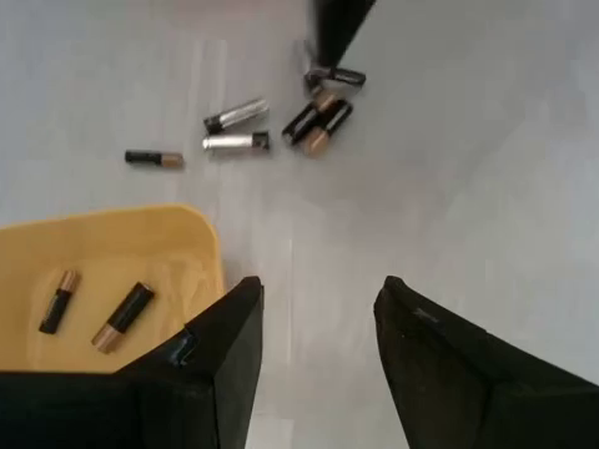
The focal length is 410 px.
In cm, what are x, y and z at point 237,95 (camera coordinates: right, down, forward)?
(-5.0, -10.3, 31.9)

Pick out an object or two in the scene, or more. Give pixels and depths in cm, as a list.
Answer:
- yellow tray (18,267): 23.9 cm

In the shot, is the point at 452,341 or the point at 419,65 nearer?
the point at 452,341

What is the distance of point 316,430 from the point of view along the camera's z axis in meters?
0.24

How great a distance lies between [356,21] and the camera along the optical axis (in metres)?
0.21

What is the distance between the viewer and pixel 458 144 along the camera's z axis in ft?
0.98

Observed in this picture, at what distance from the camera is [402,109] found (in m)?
0.31

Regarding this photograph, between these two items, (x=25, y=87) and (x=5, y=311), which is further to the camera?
(x=25, y=87)

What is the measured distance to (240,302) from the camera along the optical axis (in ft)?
0.29

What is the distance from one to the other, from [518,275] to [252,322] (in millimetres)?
234

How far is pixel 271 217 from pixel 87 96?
192 mm

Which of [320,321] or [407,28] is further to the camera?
[407,28]

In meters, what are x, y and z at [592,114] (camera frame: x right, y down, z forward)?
(0.207, -0.079, 0.302)

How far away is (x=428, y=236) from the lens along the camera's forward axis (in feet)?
0.90

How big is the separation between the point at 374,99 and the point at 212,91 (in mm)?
128

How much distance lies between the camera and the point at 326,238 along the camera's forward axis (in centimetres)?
27.7

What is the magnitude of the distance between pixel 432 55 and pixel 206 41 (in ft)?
0.61

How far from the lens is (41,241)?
24.0 cm
